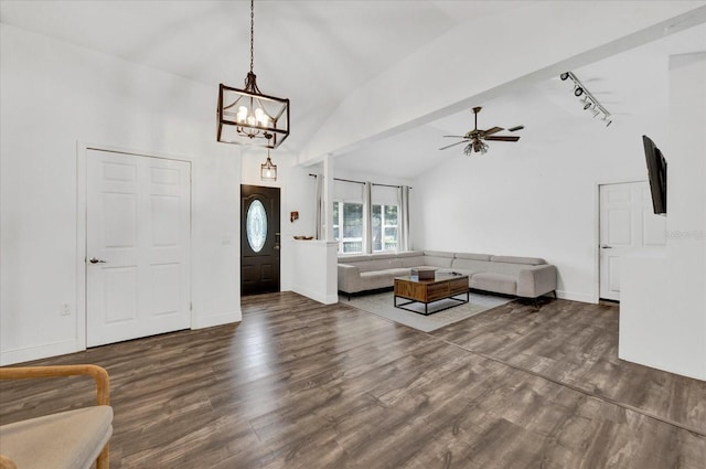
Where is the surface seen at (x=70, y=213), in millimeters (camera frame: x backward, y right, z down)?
(-3160, -3027, -224)

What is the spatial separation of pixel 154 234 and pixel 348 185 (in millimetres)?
4494

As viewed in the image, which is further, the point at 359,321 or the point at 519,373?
the point at 359,321

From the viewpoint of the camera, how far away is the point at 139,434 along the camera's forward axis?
6.25ft

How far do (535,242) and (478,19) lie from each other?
4597 mm

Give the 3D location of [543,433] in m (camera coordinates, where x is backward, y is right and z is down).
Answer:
(-1.91, 1.23, 1.28)

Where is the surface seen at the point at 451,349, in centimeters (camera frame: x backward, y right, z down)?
(-321, 107, 125)

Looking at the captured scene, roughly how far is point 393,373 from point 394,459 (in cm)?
101

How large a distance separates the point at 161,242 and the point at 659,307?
5.42m

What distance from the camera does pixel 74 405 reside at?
7.33 feet

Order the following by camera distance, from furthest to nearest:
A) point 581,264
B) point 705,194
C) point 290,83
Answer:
1. point 581,264
2. point 290,83
3. point 705,194

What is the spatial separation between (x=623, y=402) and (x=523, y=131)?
510cm

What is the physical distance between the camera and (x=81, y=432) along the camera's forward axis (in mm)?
1180

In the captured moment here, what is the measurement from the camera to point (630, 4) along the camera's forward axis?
6.64 feet

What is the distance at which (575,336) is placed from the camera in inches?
143

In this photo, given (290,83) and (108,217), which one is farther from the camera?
(290,83)

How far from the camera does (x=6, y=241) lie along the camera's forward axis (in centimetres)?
287

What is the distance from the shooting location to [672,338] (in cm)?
273

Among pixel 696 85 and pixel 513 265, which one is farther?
pixel 513 265

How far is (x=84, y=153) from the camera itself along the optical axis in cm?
324

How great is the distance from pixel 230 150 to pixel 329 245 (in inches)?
84.3

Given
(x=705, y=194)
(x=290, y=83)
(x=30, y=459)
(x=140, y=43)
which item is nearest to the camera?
(x=30, y=459)

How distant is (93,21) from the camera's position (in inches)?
113
